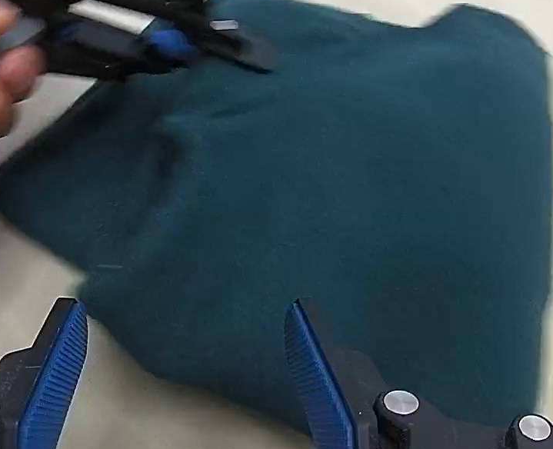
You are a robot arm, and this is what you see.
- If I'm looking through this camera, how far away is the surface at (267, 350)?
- I'd estimate 171 mm.
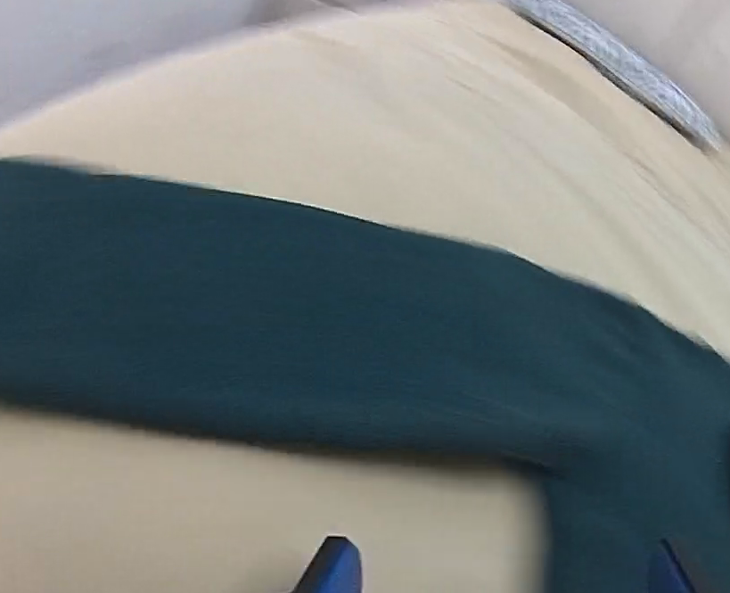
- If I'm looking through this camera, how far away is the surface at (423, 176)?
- I'd estimate 341 mm.
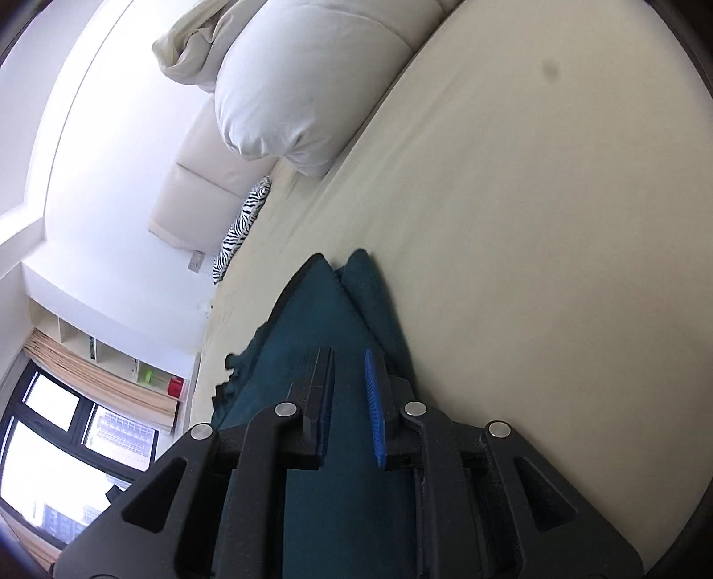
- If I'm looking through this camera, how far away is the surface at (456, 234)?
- I'd estimate 121 mm.
